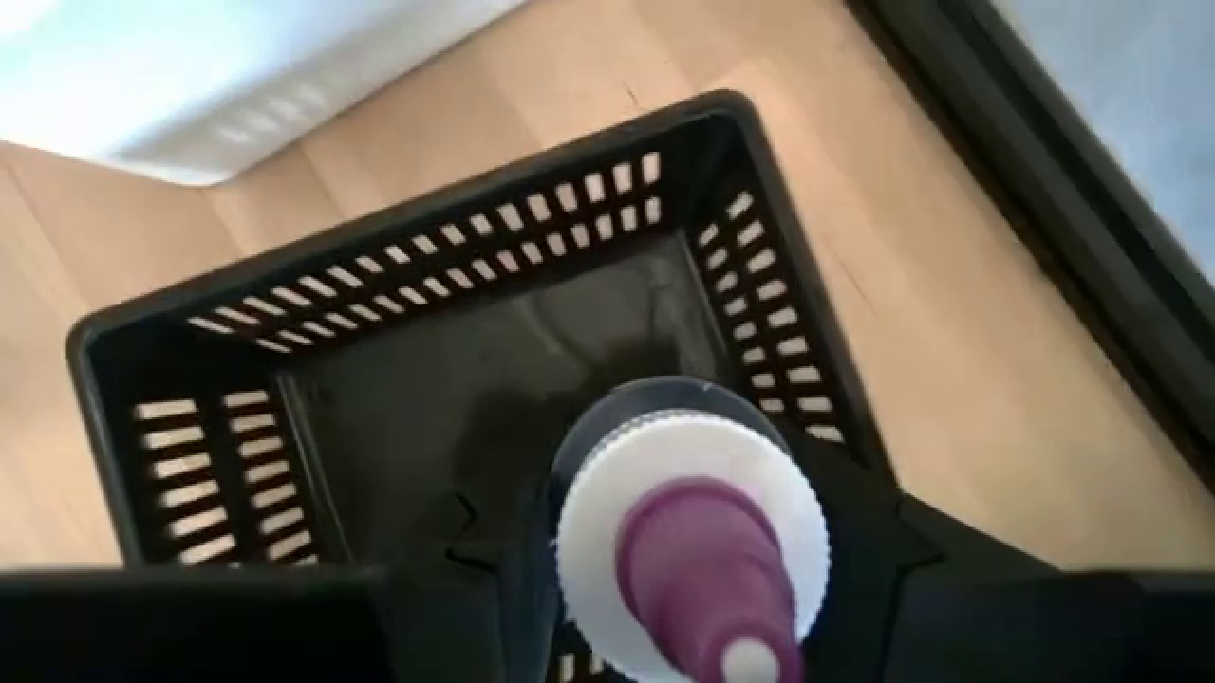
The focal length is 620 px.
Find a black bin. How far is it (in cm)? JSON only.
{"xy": [335, 391], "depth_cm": 18.0}
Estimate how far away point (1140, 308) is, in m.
0.160
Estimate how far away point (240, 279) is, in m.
0.130
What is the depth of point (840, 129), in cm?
18.0
